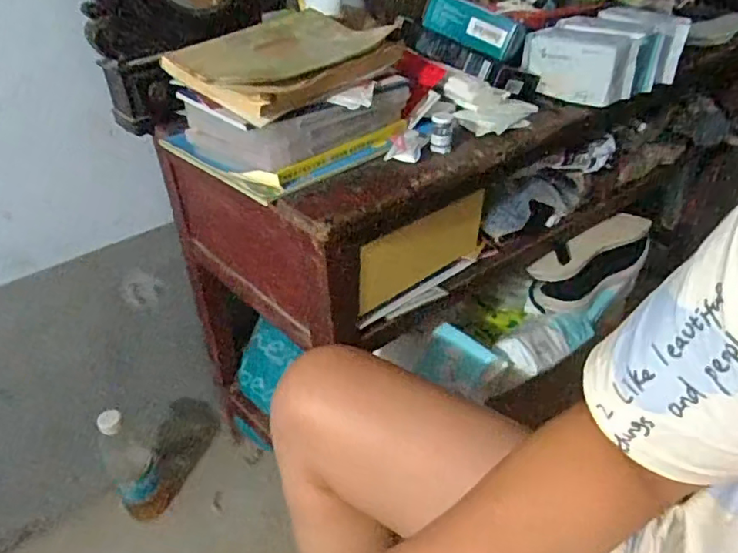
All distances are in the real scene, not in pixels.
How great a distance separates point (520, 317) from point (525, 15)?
0.431 metres

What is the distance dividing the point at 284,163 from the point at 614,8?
0.585m

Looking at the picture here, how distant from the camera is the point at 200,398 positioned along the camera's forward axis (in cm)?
94.9

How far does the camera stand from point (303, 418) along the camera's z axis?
516 mm

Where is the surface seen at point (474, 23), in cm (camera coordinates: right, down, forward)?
(13.4, -32.1, 72.3)

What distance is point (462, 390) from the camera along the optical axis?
2.310ft

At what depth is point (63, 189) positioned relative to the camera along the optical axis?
735 millimetres

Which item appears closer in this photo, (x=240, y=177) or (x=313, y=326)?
(x=240, y=177)

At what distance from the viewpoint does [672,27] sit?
757mm

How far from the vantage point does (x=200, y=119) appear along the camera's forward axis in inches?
22.34

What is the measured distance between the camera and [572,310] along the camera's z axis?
0.824 metres

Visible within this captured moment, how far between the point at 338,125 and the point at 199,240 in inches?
12.78

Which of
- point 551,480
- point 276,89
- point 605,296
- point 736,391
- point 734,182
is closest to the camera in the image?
point 736,391

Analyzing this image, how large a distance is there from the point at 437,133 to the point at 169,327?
20.85 inches

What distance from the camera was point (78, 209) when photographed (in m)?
0.757

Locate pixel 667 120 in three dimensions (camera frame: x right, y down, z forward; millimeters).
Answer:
(520, -272, 993)

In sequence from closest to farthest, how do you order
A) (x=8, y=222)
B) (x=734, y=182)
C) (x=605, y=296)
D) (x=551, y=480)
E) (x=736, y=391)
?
(x=736, y=391) → (x=551, y=480) → (x=8, y=222) → (x=605, y=296) → (x=734, y=182)

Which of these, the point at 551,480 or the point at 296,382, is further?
the point at 296,382

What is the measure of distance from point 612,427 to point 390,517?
9.27 inches

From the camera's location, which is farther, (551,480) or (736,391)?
(551,480)

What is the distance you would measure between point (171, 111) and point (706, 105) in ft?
3.009

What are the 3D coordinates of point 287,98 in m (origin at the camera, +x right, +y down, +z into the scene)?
(-0.071, -0.155, 0.498)

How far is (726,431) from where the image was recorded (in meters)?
0.287
